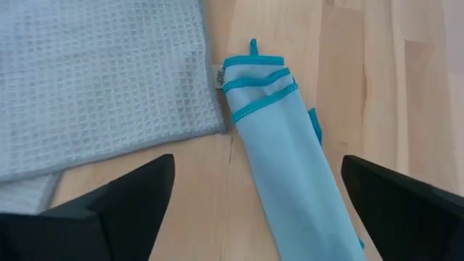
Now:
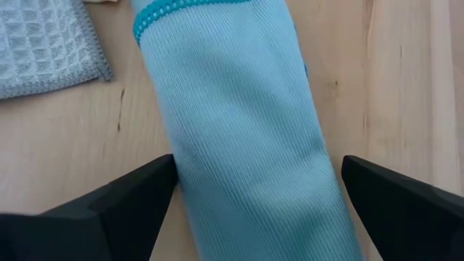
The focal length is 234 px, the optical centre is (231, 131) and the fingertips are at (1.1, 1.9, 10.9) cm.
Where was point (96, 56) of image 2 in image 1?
[221, 120]
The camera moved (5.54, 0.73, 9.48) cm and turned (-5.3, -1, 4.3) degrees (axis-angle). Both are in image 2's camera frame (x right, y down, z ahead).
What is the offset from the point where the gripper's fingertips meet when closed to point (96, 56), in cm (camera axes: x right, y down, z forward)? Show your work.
In image 1: (221, 120)
Lens distortion: small
Without the rotation = (221, 120) rotated by (5.3, 1, -4.3) degrees = (223, 99)
Parallax in x = 223 - 96 = 127 px
Pixels from centre = 223 - 231 = -8 px
Depth = (focal length * move right - pixels from centre * move ahead) / parallax = (234 * 5.54 - (-8) * 9.48) / 127 = (1296.36 - (-75.84)) / 127 = 1372.2 / 127 = 10.8 cm
Right of the camera = (x - centre x) * depth / focal length = (96 - 231) * 10.8 / 234 = -6.2 cm
Down from the camera = (y - centre y) * depth / focal length = (56 - 131) * 10.8 / 234 = -3.5 cm
Offset = (right, down, depth) - fingertips = (-6.2, -3.5, 10.8) - (1.1, 1.9, 10.9) = (-7.3, -5.4, -0.1) cm
Between the fingers? no
